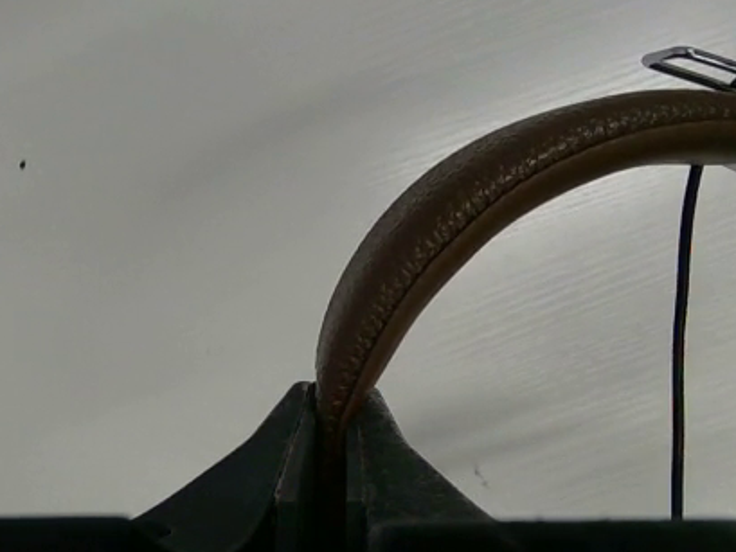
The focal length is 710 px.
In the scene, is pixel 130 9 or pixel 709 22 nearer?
pixel 709 22

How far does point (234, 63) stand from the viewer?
0.37 meters

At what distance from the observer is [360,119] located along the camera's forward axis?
0.36m

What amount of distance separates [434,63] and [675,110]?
25.6 centimetres

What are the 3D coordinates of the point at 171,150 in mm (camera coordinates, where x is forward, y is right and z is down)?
(365, -101, -64)

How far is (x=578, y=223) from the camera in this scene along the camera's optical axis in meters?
0.34

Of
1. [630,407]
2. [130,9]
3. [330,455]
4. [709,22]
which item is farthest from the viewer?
[130,9]

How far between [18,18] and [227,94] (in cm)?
12.5

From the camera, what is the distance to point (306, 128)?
0.36m

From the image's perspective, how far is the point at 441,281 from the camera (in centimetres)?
11.9

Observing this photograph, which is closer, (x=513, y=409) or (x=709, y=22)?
(x=513, y=409)

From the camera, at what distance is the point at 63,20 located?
38.1cm

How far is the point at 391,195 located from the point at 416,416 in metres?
0.11

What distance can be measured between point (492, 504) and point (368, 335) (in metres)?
0.24

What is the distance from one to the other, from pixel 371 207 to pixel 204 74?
11.3 cm

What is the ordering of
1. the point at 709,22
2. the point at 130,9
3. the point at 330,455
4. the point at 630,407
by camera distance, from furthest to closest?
the point at 130,9 > the point at 709,22 > the point at 630,407 > the point at 330,455

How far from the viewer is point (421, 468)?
94 millimetres

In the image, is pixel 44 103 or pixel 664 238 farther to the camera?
pixel 44 103

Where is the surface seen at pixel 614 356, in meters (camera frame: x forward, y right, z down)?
(0.332, 0.117, 0.039)

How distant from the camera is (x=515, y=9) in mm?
363

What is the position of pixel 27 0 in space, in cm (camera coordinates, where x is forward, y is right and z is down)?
(38.5, -18.3, -14.8)

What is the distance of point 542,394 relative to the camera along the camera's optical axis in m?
0.33

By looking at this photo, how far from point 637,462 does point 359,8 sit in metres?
0.26
